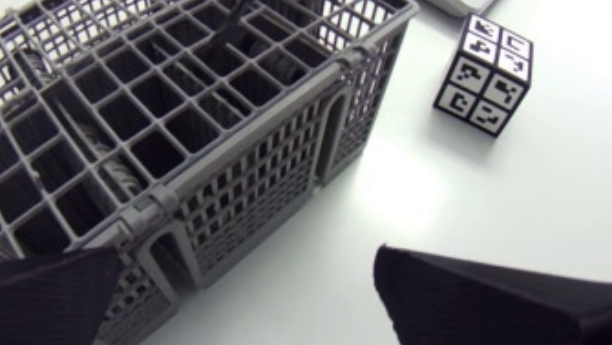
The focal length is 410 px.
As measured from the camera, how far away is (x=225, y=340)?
20.9 cm

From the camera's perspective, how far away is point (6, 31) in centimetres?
15.7

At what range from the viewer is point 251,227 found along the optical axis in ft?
0.69

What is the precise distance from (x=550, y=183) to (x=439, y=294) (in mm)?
267

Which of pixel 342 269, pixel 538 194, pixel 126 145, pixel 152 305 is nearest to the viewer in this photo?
pixel 126 145

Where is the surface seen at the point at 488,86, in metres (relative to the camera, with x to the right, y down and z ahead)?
(0.134, -0.060, 0.276)

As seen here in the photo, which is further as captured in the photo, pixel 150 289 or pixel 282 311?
pixel 282 311

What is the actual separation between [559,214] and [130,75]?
0.993 ft

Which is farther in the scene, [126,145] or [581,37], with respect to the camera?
[581,37]

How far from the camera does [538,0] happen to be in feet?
1.46

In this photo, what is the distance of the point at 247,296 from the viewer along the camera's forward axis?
0.22 meters

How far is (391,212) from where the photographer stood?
0.860 ft

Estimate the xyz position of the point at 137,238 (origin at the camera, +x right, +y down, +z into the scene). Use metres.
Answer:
(-0.055, 0.022, 0.129)

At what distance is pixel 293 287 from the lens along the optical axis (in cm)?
22.9

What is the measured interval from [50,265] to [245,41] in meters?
0.13

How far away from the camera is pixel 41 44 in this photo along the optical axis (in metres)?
0.15

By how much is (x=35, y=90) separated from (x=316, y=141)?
12.9cm

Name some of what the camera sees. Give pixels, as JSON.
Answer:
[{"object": "basket", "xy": [172, 112]}]
